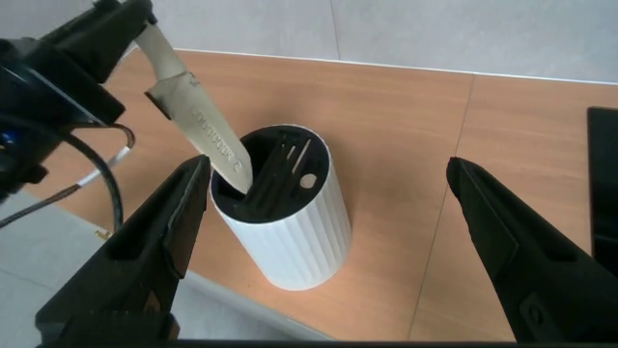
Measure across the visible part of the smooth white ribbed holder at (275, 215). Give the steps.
Physical size ~ 13.9 cm
Endpoints: (240, 241), (334, 172)
Apparent size = sqrt((334 - 240)**2 + (241 - 172)**2) = 117 px
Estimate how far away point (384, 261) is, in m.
0.486
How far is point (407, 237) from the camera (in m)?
0.503
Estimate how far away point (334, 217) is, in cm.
40.8
